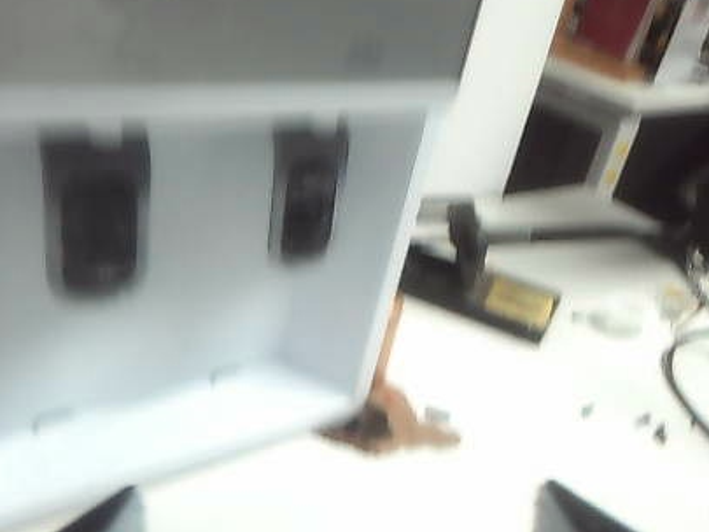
Prompt: Find the depth of pixel (695,270). (Unit: millimetres)
Response: ~830 mm

Prompt: Is it pixel (286,154) or pixel (645,310) that's farther from the camera?
Response: pixel (645,310)

Prompt: Depth estimate for pixel (130,198), please. (Unit: millimetres)
Response: ~335 mm

